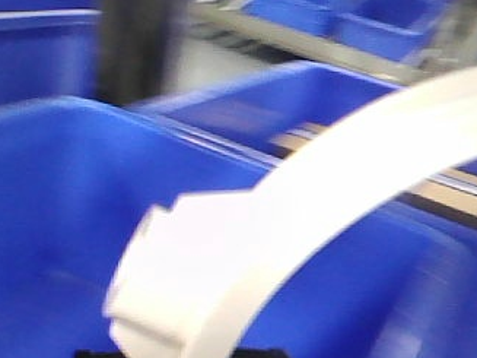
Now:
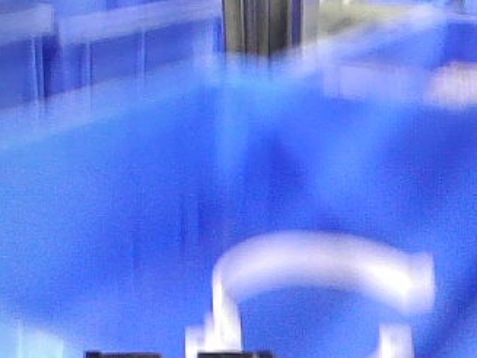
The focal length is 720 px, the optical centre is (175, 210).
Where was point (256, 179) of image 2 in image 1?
[100, 219]
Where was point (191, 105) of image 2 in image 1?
[41, 134]
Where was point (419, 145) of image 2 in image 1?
hidden
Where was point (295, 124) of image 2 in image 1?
[148, 173]
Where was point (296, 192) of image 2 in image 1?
hidden
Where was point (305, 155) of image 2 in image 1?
hidden
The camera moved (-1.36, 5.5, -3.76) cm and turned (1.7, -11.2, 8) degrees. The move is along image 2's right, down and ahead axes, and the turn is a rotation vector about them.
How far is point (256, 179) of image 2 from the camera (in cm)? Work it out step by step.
In image 1: (100, 219)
Lens distortion: small
With the camera's turn undone = (100, 219) rotated by (-1.7, 11.2, -8) degrees = (244, 241)
Shift in y = 241 - 179 = 62 px
Pixels from centre = 241 - 210 = 31 px
Depth = (focal length × move down - pixels from centre × move ahead) / shift = (720 × 5.5 - 31 × (-3.76)) / 62 = (3960 - (-116.56)) / 62 = 4076.56 / 62 = 65.8 cm
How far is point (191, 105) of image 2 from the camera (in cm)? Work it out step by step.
In image 1: (41, 134)
Lens distortion: small
With the camera's turn undone = (41, 134) rotated by (-1.7, 11.2, -8) degrees = (175, 166)
Shift in y = 166 - 105 = 61 px
Pixels from centre = 166 - 210 = -44 px
Depth = (focal length × move down - pixels from centre × move ahead) / shift = (720 × 5.5 - (-44) × (-3.76)) / 61 = (3960 - 165.44) / 61 = 3794.56 / 61 = 62.2 cm
